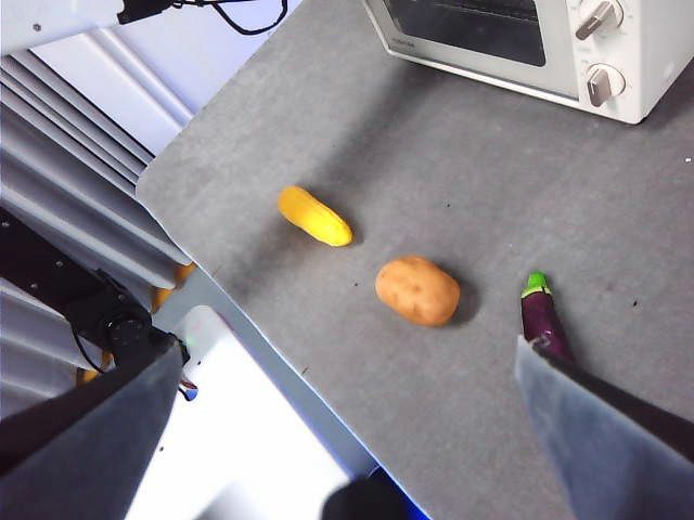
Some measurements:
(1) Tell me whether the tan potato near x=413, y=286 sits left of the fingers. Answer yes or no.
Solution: No.
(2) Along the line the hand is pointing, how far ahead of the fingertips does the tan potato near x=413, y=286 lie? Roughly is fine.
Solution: Roughly 0.31 m.
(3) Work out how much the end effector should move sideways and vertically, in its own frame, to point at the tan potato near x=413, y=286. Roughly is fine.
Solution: Right by 0.06 m, then down by 0.12 m.
